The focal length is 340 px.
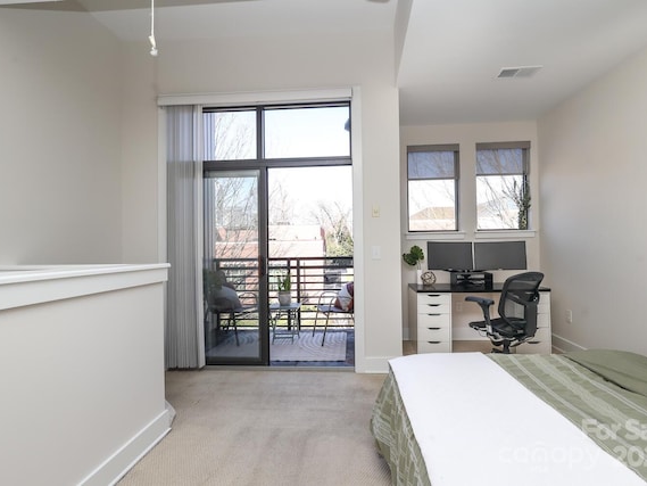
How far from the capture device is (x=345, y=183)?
12.2 ft

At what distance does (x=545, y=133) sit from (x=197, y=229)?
13.1ft

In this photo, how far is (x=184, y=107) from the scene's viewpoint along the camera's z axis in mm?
3324

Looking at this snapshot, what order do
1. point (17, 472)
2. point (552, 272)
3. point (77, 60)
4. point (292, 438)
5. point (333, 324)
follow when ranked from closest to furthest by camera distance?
point (17, 472) < point (292, 438) < point (77, 60) < point (552, 272) < point (333, 324)

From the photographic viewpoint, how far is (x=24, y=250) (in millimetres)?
2318

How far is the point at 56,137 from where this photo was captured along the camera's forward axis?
2587mm

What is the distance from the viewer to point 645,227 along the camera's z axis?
2.46 metres

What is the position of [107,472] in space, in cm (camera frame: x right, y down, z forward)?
(-103, 110, 165)

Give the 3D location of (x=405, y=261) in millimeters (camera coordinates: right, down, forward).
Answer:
(973, 215, 3971)

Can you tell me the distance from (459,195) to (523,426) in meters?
3.46

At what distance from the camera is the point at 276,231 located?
150 inches

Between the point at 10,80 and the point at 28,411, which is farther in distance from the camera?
the point at 10,80

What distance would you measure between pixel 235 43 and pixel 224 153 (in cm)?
104

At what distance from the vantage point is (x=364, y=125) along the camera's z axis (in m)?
3.13

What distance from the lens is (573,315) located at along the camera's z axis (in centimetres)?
335

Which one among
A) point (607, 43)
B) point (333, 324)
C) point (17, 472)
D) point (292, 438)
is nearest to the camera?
point (17, 472)

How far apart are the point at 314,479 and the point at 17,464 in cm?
118

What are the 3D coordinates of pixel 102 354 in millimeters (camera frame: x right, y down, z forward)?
(-1069, 541, 1681)

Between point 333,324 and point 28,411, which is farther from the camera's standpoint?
point 333,324

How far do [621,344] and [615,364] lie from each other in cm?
172

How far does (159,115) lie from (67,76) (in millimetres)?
756

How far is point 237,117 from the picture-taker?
3.43m

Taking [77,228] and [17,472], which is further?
[77,228]
